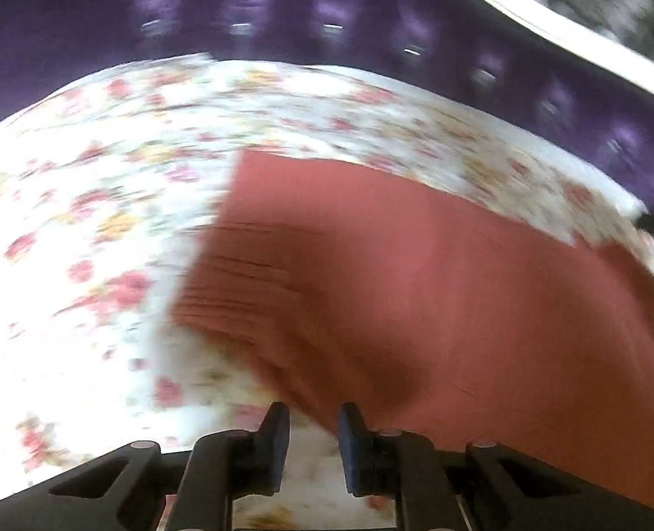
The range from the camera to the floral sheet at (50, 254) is 9 in.
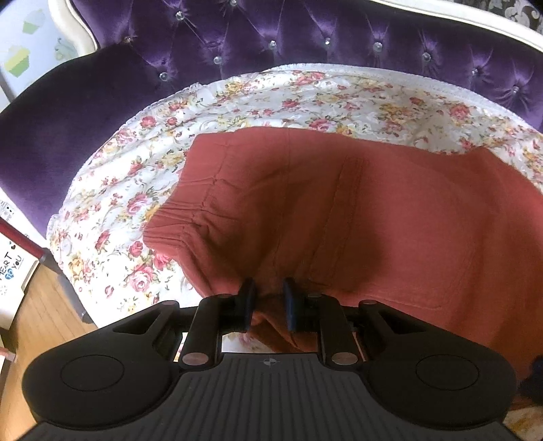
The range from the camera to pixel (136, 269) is 8 in.
